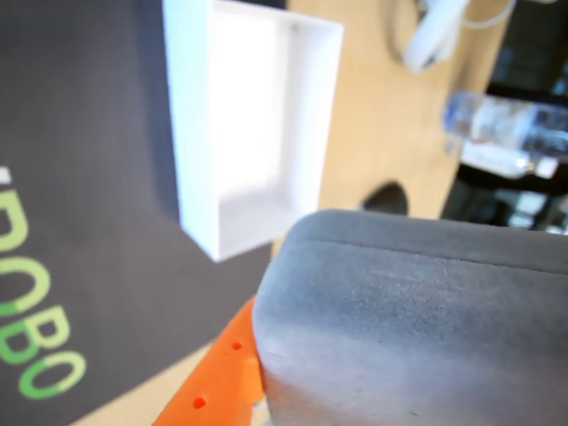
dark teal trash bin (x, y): not in view
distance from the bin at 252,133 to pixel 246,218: 111 mm
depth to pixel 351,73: 327 mm
